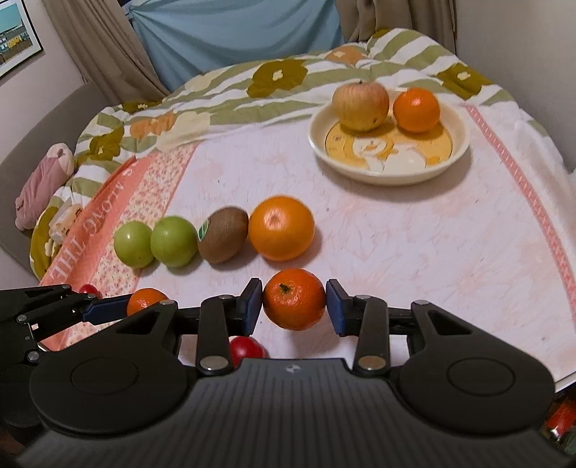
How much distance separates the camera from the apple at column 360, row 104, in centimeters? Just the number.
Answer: 28.7
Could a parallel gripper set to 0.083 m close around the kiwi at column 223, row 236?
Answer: yep
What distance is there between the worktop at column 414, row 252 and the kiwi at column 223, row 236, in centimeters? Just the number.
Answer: 16.8
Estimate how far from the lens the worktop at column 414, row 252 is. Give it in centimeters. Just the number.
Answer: 21.4
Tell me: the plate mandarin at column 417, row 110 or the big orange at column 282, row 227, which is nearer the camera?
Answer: big orange
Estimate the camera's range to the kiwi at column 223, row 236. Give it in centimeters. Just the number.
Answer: 23.3
